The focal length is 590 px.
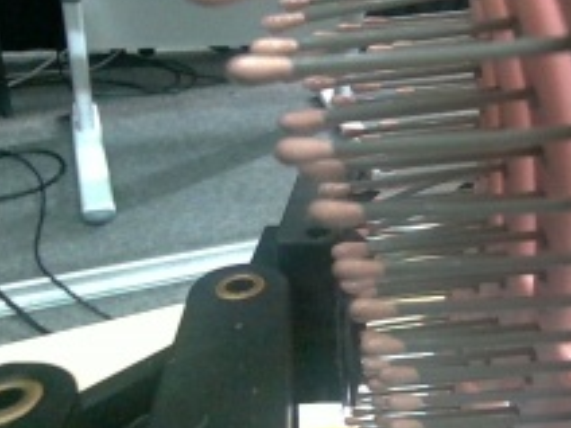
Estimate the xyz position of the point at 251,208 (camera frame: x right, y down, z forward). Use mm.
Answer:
(-79, -15, 1515)

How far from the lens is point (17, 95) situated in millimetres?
1811

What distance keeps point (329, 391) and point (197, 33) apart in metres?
1.655

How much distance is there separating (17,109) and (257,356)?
186.7cm

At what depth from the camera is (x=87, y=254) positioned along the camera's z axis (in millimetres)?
1350

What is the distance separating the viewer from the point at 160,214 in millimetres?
1470

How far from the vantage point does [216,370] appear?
65 millimetres

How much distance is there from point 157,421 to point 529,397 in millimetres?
41

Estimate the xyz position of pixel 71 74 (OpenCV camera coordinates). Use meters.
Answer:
(-0.525, -0.353, 1.547)

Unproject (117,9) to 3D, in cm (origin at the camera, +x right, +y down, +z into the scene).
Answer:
(-41.5, -51.5, 152.3)

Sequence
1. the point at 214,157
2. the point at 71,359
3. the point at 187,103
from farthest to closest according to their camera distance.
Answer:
the point at 187,103, the point at 214,157, the point at 71,359

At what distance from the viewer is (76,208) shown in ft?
4.799

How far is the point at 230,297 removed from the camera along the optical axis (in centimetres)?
7.6

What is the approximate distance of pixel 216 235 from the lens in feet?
4.670

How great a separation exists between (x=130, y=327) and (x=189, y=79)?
1.659 m

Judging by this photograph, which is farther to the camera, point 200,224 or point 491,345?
point 200,224

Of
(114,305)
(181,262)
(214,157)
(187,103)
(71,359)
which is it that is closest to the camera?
(71,359)

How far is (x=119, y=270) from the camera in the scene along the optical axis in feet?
4.331

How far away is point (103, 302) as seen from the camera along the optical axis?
125.1 centimetres

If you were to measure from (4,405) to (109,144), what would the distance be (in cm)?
167.3

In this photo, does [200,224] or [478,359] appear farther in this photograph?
[200,224]

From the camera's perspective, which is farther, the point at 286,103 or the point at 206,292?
the point at 286,103

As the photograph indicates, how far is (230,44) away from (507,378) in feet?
5.606
